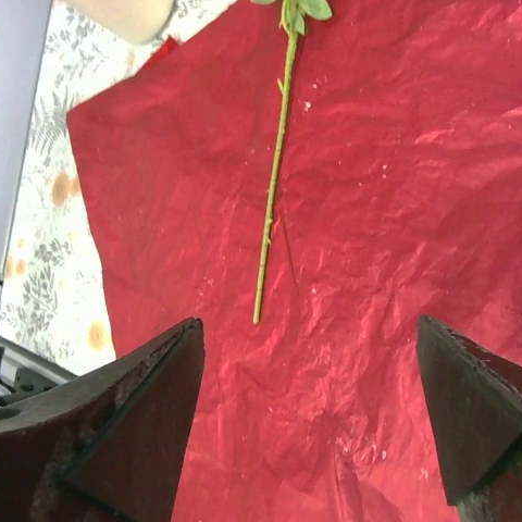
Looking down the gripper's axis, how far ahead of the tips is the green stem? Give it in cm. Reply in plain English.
33.5 cm ahead.
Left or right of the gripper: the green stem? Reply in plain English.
Left, I think.
